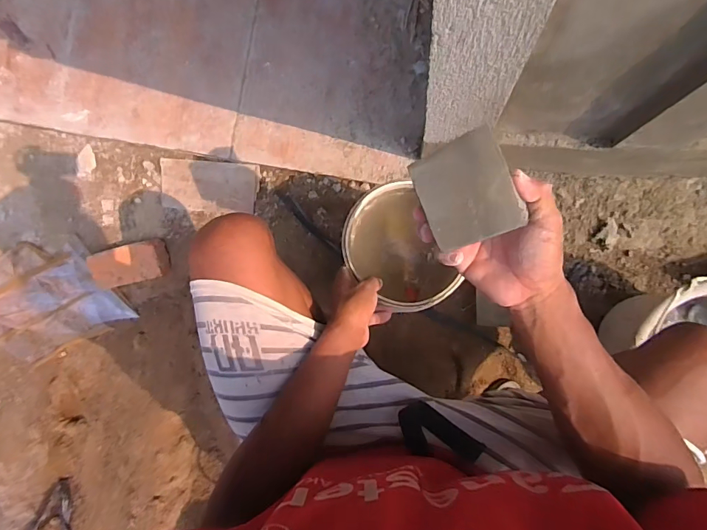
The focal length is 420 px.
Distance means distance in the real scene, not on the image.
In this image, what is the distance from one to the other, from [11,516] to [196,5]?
123.8cm

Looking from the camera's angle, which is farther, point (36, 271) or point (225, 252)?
point (36, 271)

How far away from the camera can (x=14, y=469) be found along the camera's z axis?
1.03 meters

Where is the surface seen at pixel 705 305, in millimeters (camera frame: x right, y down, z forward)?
(544, 63, 653)

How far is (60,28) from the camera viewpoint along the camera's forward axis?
0.85 metres

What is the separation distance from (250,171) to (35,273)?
551 mm

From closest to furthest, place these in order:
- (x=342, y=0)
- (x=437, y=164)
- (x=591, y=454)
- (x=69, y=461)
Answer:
(x=437, y=164) → (x=591, y=454) → (x=342, y=0) → (x=69, y=461)

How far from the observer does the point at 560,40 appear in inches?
15.37

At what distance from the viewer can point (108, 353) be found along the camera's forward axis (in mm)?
948

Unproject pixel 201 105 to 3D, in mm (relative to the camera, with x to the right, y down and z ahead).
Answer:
(-295, -309, 819)

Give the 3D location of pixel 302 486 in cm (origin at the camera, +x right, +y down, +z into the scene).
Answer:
(-4.3, 18.4, 35.2)

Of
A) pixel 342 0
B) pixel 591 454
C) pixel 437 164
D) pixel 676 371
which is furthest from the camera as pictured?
pixel 342 0

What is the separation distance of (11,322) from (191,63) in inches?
27.73

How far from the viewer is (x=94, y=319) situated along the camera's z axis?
0.91 m

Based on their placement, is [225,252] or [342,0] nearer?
[225,252]

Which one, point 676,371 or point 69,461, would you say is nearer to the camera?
point 676,371

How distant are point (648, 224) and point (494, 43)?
547 mm

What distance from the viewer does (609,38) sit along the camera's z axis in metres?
0.38

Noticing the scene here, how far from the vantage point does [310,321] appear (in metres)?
0.51

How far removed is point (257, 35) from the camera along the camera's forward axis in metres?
0.80

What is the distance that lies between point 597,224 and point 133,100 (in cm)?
90.1

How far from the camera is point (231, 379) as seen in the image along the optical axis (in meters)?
0.48

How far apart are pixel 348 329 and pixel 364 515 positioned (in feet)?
0.76
